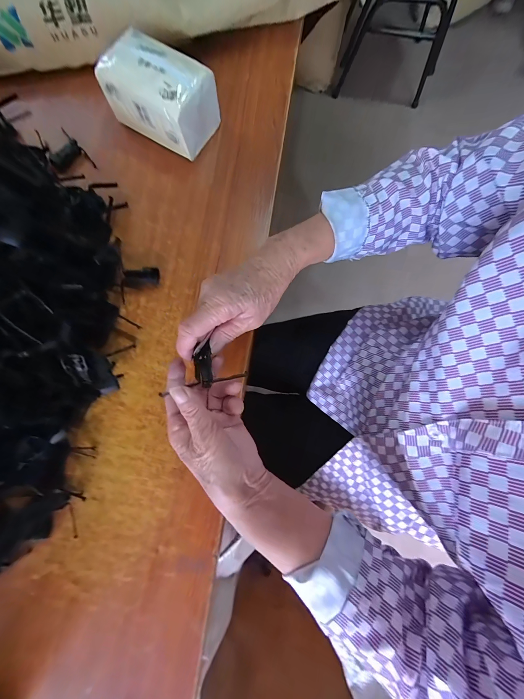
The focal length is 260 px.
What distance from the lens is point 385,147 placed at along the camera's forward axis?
132.7 centimetres

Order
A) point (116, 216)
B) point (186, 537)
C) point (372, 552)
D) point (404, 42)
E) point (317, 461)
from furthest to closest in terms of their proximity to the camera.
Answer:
point (404, 42)
point (317, 461)
point (116, 216)
point (186, 537)
point (372, 552)

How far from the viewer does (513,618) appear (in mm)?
156

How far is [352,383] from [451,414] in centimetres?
16.4

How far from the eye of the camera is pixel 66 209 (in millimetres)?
327

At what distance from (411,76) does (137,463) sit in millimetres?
1571

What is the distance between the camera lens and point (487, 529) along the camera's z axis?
7.30 inches

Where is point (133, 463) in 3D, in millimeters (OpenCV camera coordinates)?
(-156, 139, 321)

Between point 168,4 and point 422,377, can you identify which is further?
point 168,4

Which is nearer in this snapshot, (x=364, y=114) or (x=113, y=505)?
(x=113, y=505)

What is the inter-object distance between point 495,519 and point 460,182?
0.281 meters

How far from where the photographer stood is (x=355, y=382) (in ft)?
1.289

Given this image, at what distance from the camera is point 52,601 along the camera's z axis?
0.966 feet

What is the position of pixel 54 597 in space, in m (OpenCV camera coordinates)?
(-0.232, 0.278, 0.295)

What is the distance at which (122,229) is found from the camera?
0.376m

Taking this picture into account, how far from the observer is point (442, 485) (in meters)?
0.245

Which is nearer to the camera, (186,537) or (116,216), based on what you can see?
(186,537)

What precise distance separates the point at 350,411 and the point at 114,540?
34.3cm

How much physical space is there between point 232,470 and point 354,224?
10.51 inches

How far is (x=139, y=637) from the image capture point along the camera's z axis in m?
0.289

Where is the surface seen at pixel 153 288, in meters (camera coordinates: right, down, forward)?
(-0.149, -0.084, 0.363)

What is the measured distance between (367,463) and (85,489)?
358 millimetres

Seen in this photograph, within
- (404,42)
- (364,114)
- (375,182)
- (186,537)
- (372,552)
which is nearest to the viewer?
(372,552)
